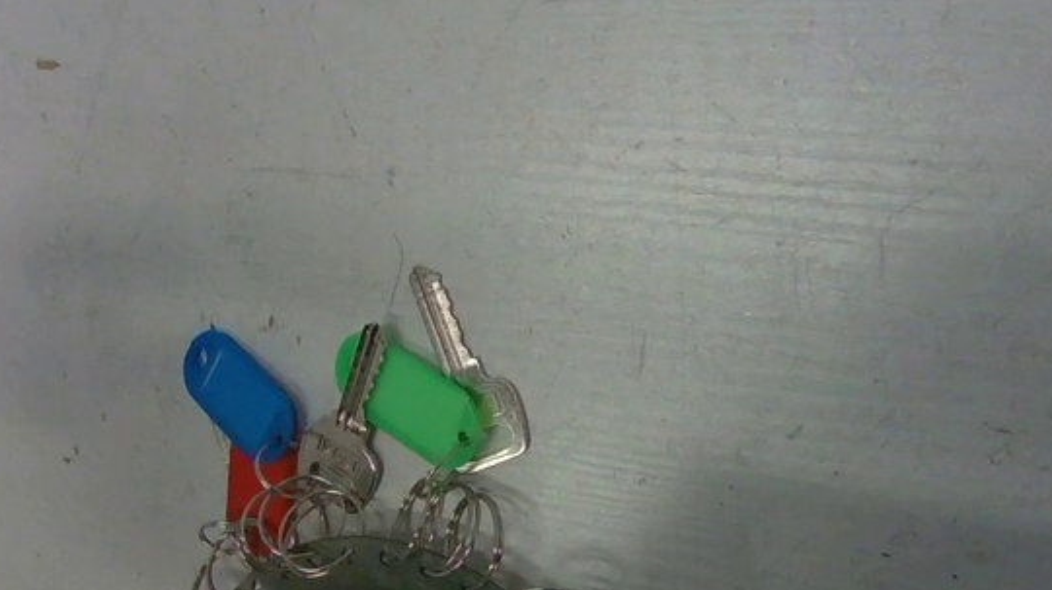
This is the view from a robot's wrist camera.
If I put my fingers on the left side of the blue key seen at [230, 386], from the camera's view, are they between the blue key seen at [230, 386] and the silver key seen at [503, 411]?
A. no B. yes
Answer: A
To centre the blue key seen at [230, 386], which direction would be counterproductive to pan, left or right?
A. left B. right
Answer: B
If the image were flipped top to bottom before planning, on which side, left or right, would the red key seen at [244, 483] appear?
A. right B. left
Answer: B
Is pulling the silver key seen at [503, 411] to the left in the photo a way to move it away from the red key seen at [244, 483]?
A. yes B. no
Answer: B
